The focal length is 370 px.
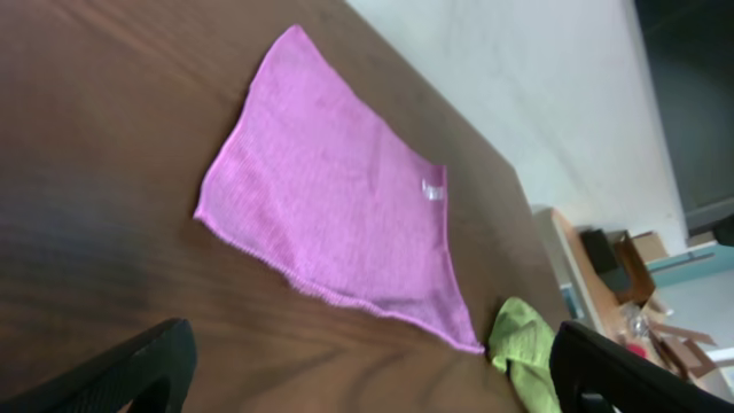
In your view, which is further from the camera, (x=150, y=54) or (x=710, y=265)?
(x=710, y=265)

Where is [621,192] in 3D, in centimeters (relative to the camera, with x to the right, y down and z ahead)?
(89.9, -5.4, 132.3)

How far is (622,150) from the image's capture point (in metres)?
1.105

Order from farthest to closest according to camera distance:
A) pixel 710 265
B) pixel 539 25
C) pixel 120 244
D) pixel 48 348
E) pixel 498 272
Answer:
pixel 710 265, pixel 539 25, pixel 498 272, pixel 120 244, pixel 48 348

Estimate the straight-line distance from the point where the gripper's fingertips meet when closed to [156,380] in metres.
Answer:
0.048

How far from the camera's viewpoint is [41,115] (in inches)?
7.52

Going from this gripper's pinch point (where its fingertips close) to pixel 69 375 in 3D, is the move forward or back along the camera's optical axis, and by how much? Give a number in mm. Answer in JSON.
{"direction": "back", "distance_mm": 32}

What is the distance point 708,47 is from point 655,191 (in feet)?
2.243

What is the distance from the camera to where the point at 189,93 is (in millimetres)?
273

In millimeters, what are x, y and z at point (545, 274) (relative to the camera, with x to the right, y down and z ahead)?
(403, 155, 853)

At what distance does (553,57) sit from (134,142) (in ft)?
2.654

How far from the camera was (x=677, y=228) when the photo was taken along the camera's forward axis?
1.678 meters

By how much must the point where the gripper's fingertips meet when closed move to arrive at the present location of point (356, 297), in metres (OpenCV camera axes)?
(-0.011, 0.043, 0.222)

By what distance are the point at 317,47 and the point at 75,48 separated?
0.910ft

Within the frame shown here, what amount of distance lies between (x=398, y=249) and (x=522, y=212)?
62.6cm

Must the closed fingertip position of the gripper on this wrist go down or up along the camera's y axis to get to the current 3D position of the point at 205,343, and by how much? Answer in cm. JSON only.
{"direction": "down", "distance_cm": 4.3}

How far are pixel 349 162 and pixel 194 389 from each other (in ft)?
0.863

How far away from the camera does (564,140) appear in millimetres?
1023

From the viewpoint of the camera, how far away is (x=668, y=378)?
2.55 inches

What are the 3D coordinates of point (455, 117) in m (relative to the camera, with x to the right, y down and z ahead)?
(0.187, -0.196, 0.815)

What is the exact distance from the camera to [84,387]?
0.061 metres

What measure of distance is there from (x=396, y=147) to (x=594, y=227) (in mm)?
1393

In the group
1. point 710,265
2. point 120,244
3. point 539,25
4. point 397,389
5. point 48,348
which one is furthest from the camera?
point 710,265

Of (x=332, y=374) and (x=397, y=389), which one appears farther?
(x=397, y=389)

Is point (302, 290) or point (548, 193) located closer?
point (302, 290)

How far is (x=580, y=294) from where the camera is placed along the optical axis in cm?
120.4

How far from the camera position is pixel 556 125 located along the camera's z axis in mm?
965
